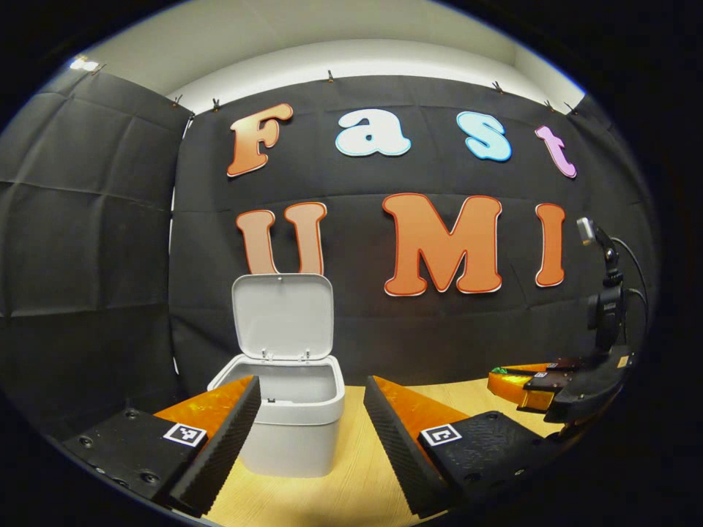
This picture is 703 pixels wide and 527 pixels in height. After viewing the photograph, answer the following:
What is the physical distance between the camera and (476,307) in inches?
27.46

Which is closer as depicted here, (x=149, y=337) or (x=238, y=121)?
(x=149, y=337)

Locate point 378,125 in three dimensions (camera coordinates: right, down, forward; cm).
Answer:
(12.7, -57.4, 72.6)

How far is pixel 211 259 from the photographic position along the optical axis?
0.779 metres

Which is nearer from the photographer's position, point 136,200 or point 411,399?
point 411,399

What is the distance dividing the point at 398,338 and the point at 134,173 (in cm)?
119.2

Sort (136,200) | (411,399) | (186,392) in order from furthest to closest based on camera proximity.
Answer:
(186,392)
(136,200)
(411,399)

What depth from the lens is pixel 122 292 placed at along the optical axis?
1.622 feet

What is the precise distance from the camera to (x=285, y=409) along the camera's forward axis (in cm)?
27.0

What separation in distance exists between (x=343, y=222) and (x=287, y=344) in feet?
1.494

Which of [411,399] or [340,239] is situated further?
[340,239]

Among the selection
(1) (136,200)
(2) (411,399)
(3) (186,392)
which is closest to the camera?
(2) (411,399)

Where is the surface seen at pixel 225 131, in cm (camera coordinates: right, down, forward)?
(-54.5, -71.2, 80.9)

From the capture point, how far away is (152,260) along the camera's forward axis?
25.60 inches

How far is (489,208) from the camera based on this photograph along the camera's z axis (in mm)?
650

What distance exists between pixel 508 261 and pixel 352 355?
0.637 metres

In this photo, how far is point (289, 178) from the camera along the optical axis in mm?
769

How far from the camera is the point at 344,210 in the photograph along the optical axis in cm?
74.2

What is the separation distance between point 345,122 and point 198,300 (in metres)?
0.966

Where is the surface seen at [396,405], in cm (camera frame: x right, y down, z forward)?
(2.8, 8.6, 10.4)

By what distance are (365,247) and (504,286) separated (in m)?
0.495

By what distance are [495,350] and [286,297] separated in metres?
0.752

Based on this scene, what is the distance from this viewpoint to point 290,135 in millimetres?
769
